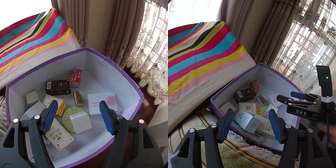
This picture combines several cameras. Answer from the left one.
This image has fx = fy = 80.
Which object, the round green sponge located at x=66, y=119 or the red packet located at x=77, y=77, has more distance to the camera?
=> the red packet
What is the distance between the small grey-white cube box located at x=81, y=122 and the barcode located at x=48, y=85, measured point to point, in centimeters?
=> ~15.6cm
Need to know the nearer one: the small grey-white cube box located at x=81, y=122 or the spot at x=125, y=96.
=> the small grey-white cube box located at x=81, y=122
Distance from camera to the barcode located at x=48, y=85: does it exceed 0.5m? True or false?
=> false
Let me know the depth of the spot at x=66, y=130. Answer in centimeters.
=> ~17.3cm
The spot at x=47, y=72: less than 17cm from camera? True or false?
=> false
